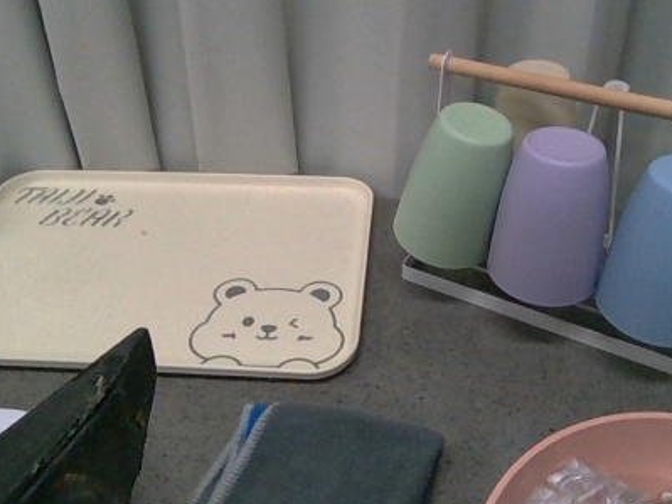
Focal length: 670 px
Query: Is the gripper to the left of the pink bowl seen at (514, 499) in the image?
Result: yes
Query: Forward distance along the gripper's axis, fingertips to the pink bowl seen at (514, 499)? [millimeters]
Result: approx. 123 millimeters
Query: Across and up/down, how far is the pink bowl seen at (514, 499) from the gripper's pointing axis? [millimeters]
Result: right 63 millimeters and down 209 millimeters
